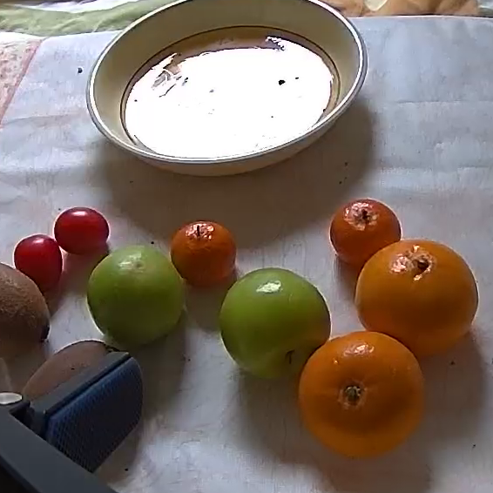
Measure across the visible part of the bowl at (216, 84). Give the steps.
Real size ≈ 19.4 cm
Opposite edges: (88, 98), (365, 67)
Size in the image = √((365 − 88)² + (98 − 67)²) = 279 px
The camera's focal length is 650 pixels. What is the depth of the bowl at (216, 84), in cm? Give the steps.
Distance = focal length × real size / size in the image = 650 × 19.4 / 279 = 45.2 cm
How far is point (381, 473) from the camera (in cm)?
28.8
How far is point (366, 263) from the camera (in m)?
0.330
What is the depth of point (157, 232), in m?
0.385
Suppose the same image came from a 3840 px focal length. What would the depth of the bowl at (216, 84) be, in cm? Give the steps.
Distance = focal length × real size / size in the image = 3840 × 19.4 / 279 = 267.0 cm
